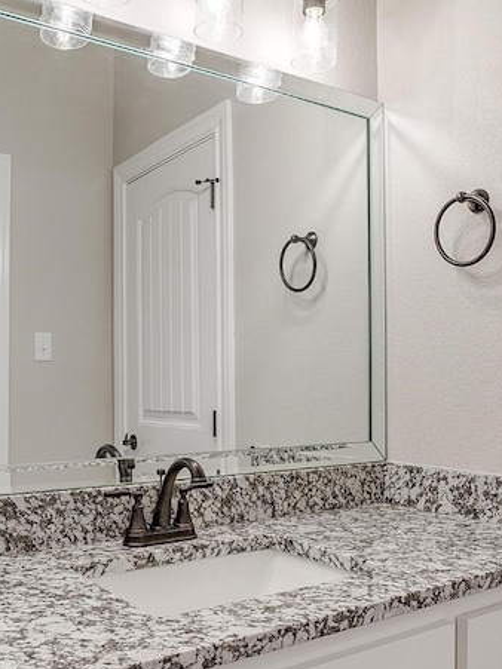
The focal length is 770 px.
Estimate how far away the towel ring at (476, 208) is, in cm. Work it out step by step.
Edges: (463, 190), (463, 270)
Real size ≈ 17.7 cm
Apparent size = 270 − 190 = 80 px
Distance = focal length × real size ÷ apparent size = 770 × 17.7 ÷ 80 = 170.4 cm
